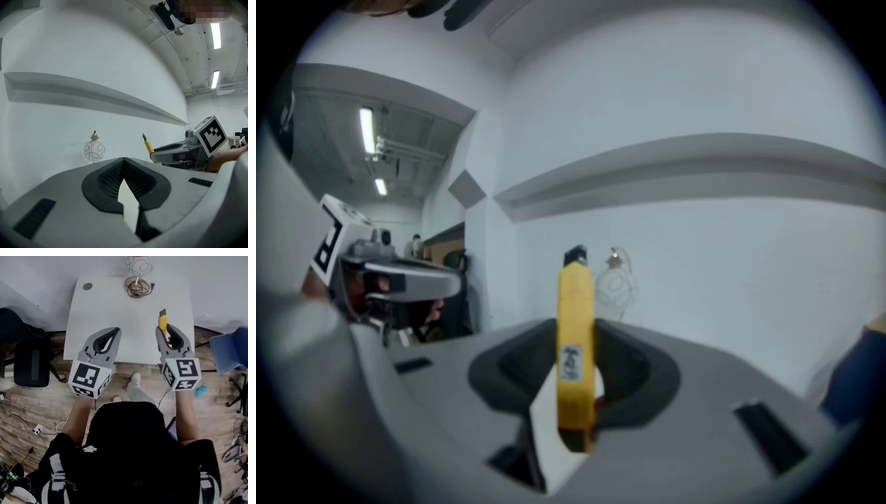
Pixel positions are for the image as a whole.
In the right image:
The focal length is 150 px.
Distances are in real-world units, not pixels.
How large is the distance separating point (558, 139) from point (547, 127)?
13.3cm

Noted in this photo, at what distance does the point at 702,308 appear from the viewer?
1.303 ft

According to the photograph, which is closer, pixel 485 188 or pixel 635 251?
pixel 635 251

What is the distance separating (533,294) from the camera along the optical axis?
822 mm

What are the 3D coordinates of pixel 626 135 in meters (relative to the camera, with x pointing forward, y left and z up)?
(0.377, -0.158, 0.346)

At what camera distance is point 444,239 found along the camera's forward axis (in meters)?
1.94

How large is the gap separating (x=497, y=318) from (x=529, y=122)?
1.11 meters

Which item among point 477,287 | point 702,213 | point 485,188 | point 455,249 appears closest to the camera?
point 702,213

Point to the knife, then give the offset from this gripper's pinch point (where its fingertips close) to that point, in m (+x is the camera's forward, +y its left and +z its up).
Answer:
(575, 344), offset (-0.003, -0.008, -0.022)

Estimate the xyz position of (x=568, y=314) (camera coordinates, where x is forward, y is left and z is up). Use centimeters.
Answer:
(11.2, 0.5, -5.3)

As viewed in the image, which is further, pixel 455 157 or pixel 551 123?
pixel 455 157

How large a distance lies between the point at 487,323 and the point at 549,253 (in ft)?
1.94

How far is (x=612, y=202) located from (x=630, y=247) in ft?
0.63

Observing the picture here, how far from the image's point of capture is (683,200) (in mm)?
431

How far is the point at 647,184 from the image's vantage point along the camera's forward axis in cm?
49.4

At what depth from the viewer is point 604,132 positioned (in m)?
0.41

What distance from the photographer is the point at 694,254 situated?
16.44 inches

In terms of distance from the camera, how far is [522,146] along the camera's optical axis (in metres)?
0.63
